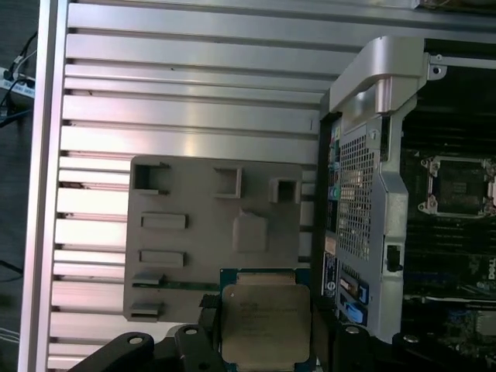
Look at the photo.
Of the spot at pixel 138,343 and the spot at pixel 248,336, the spot at pixel 248,336 is lower.
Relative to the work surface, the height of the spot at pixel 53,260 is 0.0 inches.
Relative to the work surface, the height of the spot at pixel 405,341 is 11.5 inches.
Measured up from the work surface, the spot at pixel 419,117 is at 0.8 inches.
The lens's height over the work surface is 15.5 inches.
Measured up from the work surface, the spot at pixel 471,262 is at 0.6 inches.
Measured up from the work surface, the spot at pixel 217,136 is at 0.0 inches.
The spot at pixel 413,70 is 6.7 inches above the work surface.
